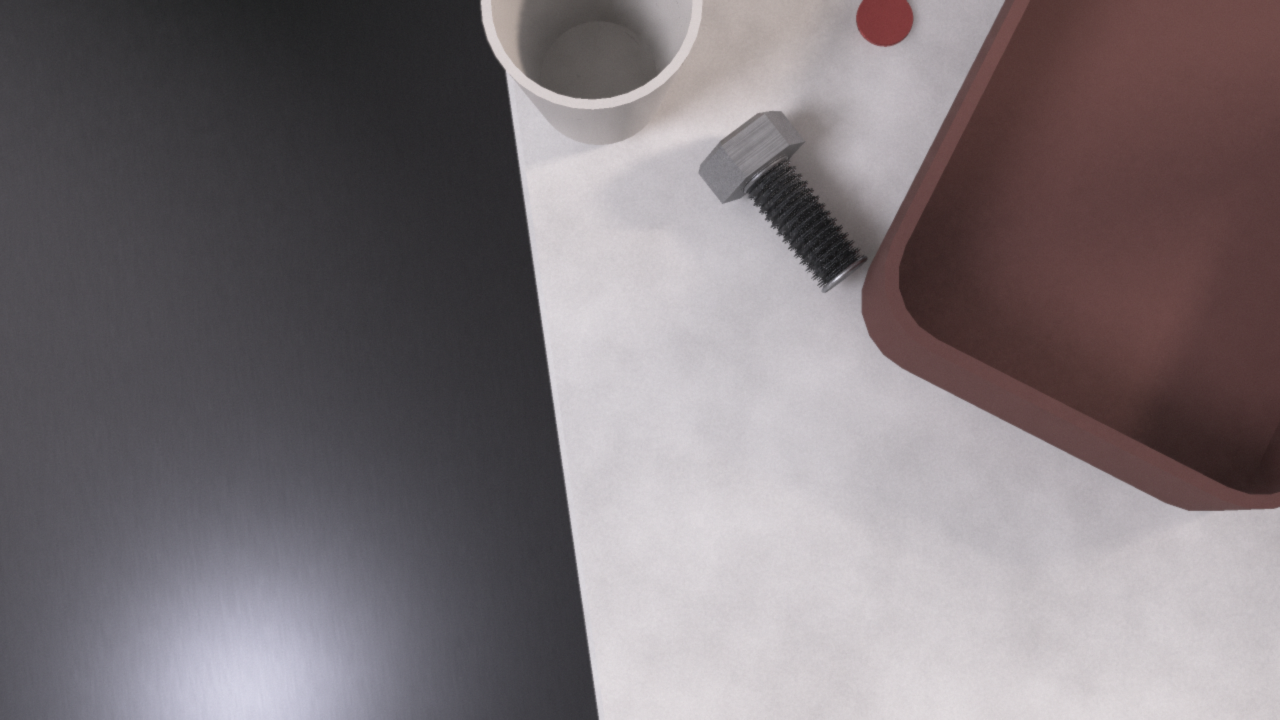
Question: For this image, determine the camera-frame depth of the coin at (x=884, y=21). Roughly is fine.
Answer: About 520 millimetres

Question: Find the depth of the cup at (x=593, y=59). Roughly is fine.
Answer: About 517 millimetres

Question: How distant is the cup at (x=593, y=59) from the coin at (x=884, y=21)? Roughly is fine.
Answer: About 104 millimetres

